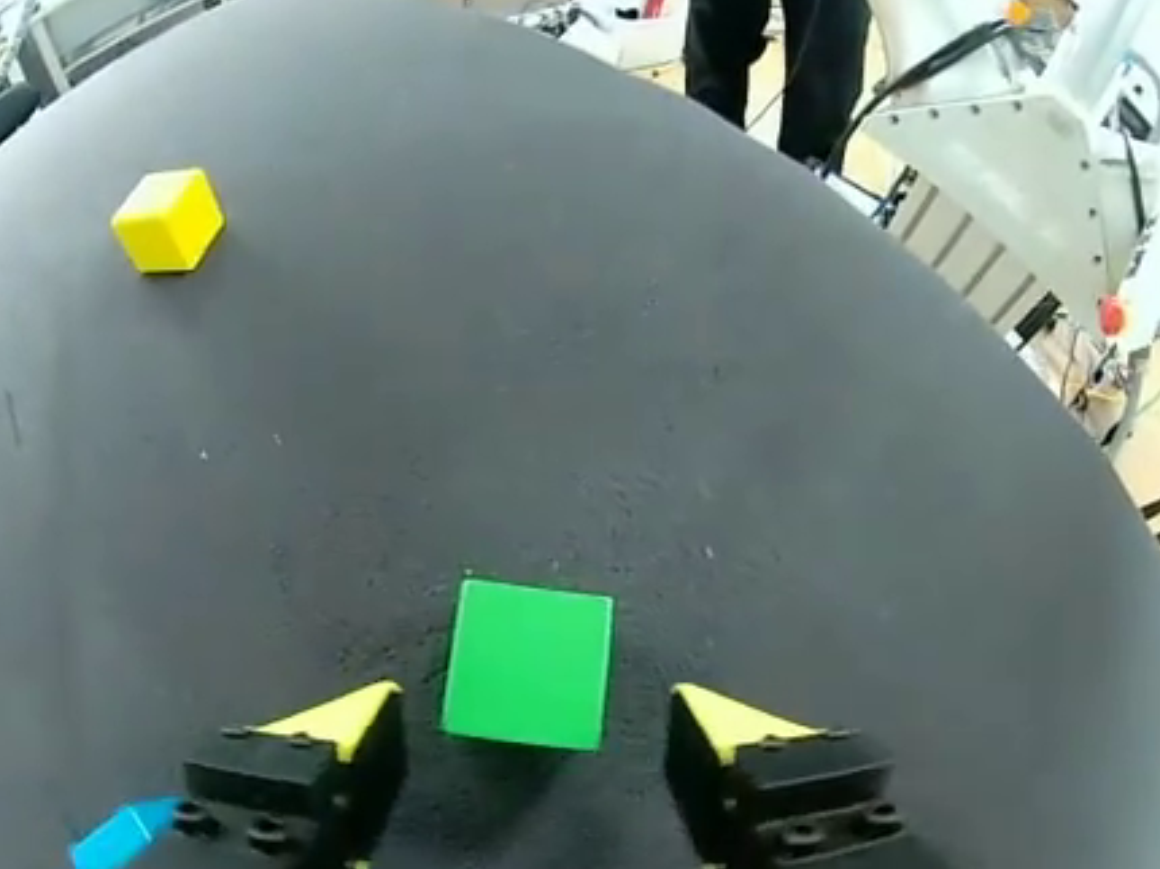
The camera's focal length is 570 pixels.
Let's figure out how wide the loose green cube located at (530, 665) is. I need it in centimeters.
3.1

Can you tell me which is farther away, the lone yellow cube located at (171, 222) or the loose green cube located at (530, 665)?
lone yellow cube

